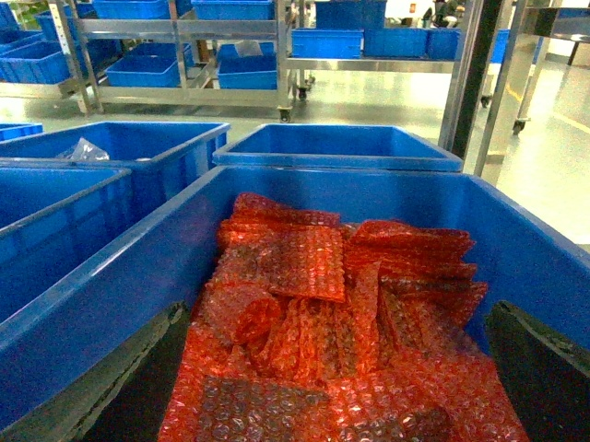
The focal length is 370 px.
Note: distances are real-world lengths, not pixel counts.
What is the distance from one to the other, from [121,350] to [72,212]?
376 millimetres

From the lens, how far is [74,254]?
1.286ft

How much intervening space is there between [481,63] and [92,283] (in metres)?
0.74

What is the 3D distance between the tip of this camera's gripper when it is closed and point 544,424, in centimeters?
5.3

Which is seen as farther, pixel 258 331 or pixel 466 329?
pixel 466 329

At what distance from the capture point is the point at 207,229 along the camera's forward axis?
42.6 centimetres

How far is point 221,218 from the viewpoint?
18.58 inches

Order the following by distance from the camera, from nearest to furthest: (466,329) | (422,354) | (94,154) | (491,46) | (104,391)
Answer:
(104,391)
(422,354)
(466,329)
(491,46)
(94,154)

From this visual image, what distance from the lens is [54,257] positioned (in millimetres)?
364

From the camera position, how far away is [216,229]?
450mm

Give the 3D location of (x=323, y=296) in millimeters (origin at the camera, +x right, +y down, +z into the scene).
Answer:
(21, 63, 348)

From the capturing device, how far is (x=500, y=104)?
698mm

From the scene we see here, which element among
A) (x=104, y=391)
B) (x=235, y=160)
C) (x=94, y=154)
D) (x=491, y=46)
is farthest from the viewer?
(x=94, y=154)

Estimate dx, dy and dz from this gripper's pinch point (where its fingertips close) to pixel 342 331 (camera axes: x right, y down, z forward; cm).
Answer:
(2.7, 6.6, 22.2)

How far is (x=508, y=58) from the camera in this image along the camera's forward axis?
0.66m

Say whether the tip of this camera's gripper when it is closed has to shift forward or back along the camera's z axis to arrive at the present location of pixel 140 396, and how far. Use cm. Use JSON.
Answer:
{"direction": "back", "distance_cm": 2.5}

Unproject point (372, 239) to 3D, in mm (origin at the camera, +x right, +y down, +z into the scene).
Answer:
(81, 12, 419)

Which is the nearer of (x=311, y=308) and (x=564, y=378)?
(x=564, y=378)

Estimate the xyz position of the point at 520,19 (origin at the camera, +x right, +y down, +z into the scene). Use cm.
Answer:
(37.8, -36.2, 63.1)

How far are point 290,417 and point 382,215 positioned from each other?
0.34 m

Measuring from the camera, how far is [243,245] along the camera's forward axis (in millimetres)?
436

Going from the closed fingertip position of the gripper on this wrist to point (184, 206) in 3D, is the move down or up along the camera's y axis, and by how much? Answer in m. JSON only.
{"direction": "up", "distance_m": 0.045}

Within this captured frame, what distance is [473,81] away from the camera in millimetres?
705

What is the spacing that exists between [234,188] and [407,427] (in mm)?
376

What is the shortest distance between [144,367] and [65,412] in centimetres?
1.5

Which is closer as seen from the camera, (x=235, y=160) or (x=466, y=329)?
(x=466, y=329)

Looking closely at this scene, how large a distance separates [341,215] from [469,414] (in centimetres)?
33.2
